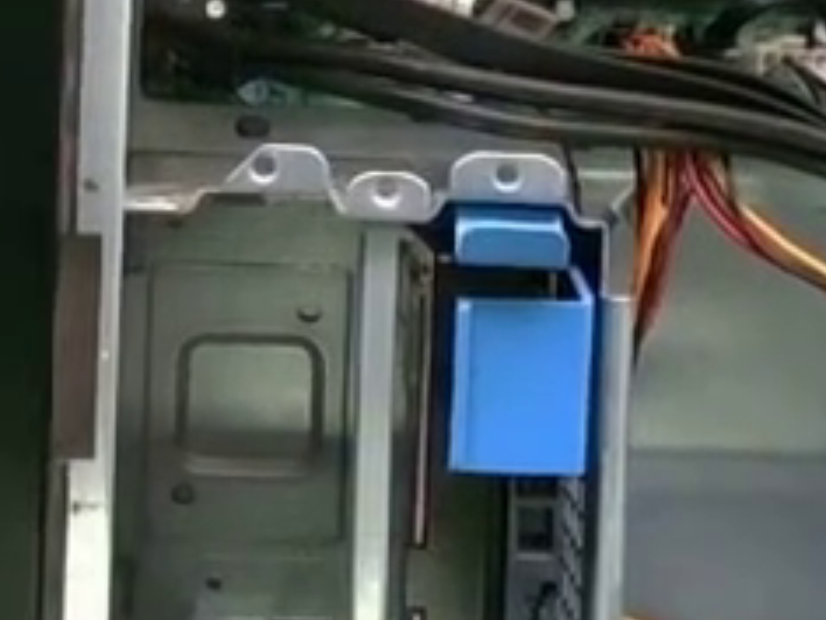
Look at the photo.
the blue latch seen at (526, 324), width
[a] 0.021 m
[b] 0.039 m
a
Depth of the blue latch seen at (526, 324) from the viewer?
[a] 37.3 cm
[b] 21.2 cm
b
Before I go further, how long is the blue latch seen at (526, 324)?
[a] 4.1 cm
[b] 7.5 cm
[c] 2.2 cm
a
